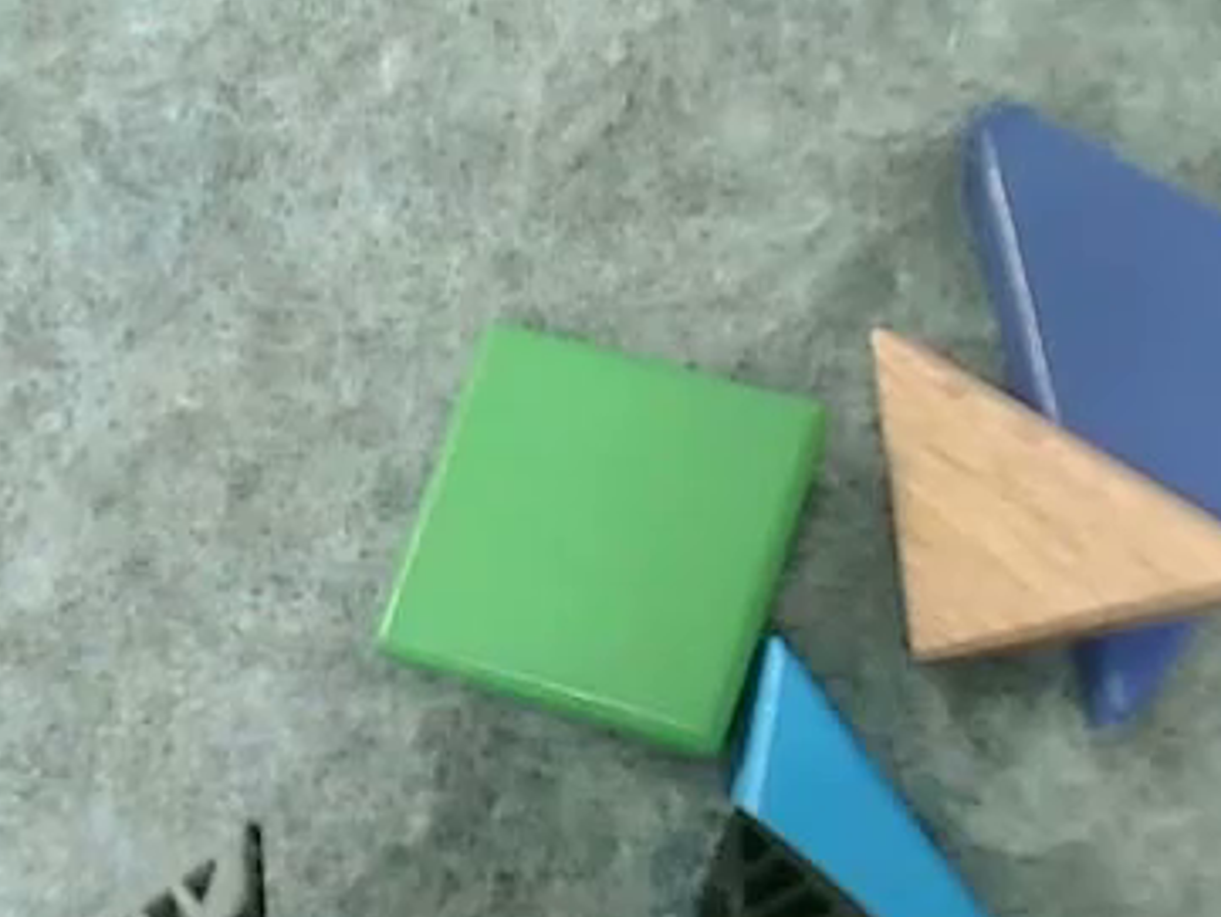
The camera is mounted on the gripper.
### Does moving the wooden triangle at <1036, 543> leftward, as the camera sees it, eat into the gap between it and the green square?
yes

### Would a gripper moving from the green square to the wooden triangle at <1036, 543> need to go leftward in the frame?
no

